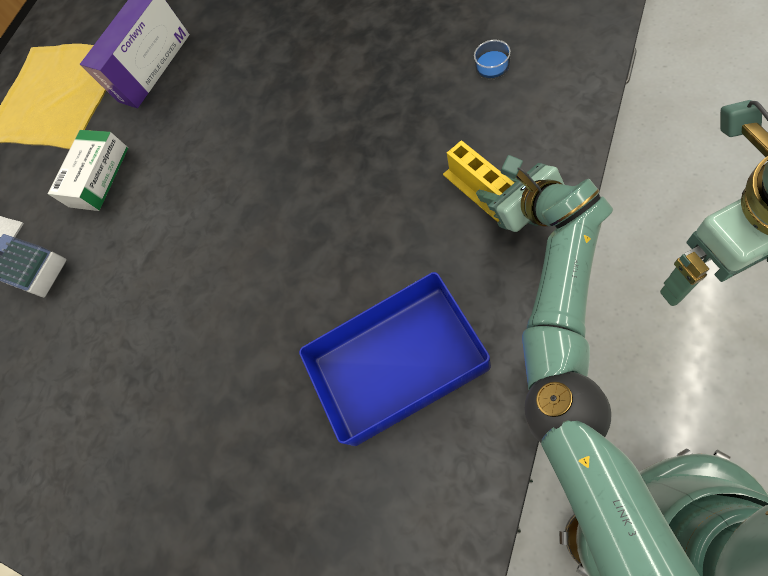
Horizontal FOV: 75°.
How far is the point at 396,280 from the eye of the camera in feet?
2.92

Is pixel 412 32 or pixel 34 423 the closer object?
pixel 34 423

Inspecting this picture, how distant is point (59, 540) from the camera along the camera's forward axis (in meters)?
0.86

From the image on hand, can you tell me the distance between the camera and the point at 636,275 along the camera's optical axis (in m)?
1.68

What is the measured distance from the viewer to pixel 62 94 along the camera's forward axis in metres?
1.29

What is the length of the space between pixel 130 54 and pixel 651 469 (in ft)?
5.29

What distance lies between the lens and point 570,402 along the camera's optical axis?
0.53m

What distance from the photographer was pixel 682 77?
74.94 inches

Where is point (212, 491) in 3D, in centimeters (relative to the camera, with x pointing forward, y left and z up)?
(83.0, 28.6, -34.0)

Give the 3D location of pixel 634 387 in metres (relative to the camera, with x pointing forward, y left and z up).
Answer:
(1.557, -0.785, -0.312)

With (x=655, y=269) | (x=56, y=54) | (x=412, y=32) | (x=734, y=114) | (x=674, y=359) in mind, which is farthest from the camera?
(x=655, y=269)

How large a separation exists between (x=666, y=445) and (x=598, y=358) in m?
0.31

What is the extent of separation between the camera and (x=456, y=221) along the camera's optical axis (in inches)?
35.69

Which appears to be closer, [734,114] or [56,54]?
[734,114]

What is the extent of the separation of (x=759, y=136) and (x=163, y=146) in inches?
43.95

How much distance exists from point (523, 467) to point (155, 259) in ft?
2.66

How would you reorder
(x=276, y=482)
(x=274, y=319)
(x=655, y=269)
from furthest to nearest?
(x=655, y=269)
(x=274, y=319)
(x=276, y=482)

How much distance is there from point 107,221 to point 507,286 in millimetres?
872

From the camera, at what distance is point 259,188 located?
1036 mm

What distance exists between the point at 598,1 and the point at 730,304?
1.08 meters

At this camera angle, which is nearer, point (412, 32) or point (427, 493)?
point (427, 493)

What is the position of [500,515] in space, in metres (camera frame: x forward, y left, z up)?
(0.722, -0.169, -0.330)

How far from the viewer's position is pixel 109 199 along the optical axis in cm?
112.2
